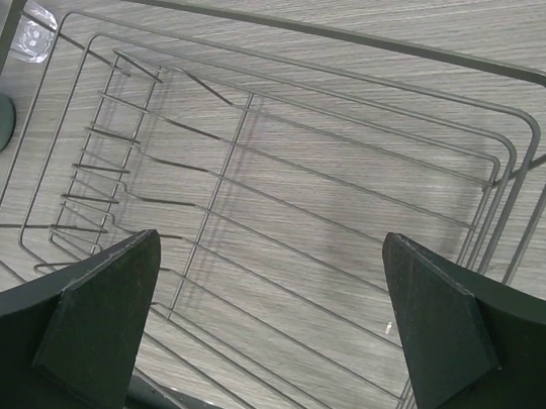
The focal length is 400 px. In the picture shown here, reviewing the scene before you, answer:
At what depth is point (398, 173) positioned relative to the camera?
0.290 m

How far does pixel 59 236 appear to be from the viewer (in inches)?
16.88

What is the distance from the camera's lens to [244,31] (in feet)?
1.178

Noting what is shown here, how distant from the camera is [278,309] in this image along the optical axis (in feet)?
1.047

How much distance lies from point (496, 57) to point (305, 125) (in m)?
0.144

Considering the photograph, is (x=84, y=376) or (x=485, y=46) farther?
(x=485, y=46)

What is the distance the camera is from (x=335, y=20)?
1.059ft

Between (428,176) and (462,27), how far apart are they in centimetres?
11.1

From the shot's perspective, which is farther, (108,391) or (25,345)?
(108,391)

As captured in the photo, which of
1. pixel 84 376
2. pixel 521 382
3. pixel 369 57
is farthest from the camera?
pixel 369 57

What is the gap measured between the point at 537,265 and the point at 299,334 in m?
0.171

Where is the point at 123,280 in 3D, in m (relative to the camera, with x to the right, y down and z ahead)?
(-0.044, 0.022, 0.116)

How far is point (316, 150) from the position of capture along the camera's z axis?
1.044 feet

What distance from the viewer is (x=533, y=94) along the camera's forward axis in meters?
0.258

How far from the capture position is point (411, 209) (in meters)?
0.284

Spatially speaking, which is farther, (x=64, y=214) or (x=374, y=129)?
(x=64, y=214)

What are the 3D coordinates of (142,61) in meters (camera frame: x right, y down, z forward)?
(-0.135, -0.148, 0.403)

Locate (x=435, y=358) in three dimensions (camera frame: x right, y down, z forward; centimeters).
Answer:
(4.2, 3.9, 10.1)

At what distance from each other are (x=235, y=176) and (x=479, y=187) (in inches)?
7.59

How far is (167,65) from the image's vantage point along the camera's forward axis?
1.293 feet

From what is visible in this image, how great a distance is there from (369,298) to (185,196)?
18.7 cm

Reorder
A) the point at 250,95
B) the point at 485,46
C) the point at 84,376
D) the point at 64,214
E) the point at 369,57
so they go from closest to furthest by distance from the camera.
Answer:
the point at 84,376 < the point at 485,46 < the point at 369,57 < the point at 250,95 < the point at 64,214

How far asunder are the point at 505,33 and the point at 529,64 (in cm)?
2.8
